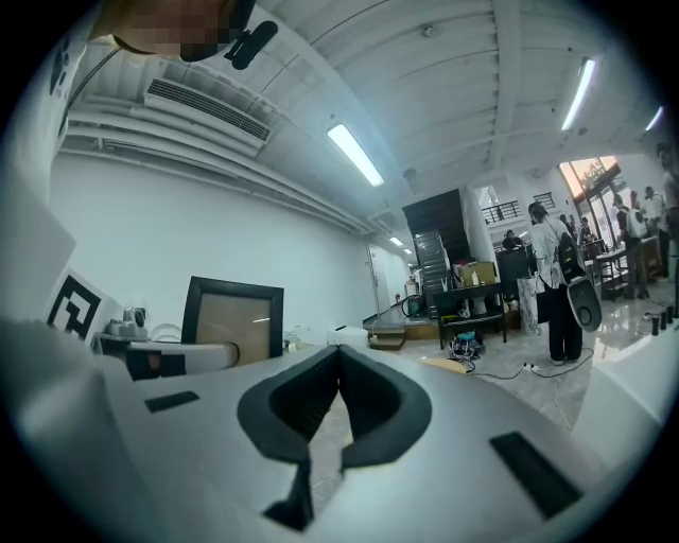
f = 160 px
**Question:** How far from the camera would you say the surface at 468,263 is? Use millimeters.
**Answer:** Approximately 2463 millimeters.

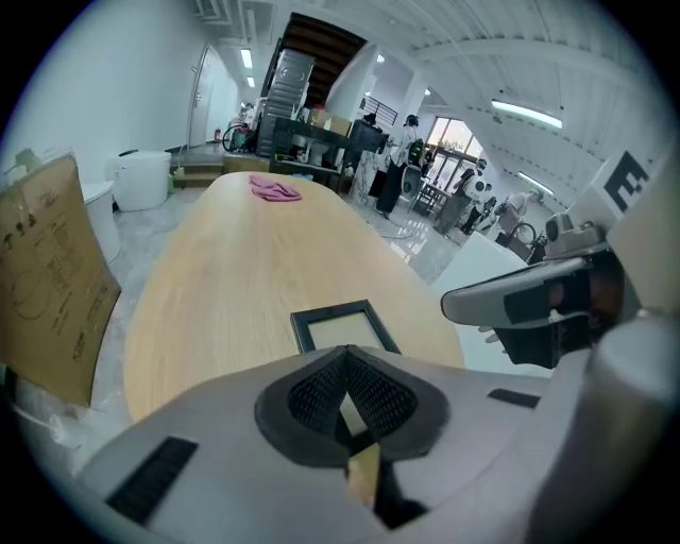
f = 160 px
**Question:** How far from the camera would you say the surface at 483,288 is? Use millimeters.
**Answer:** Approximately 86 millimeters.

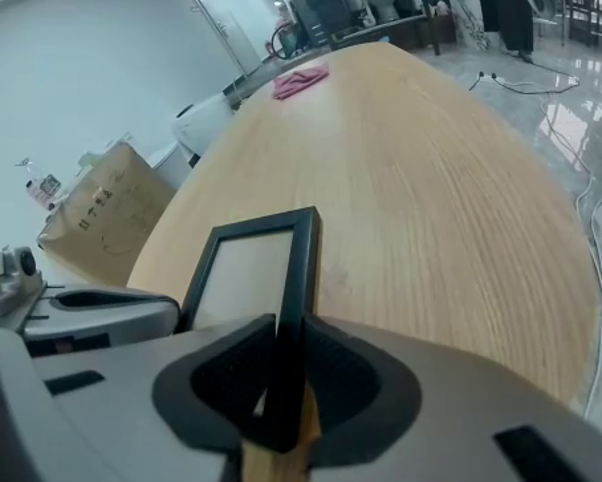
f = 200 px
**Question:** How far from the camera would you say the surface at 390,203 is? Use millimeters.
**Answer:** Approximately 141 millimeters.

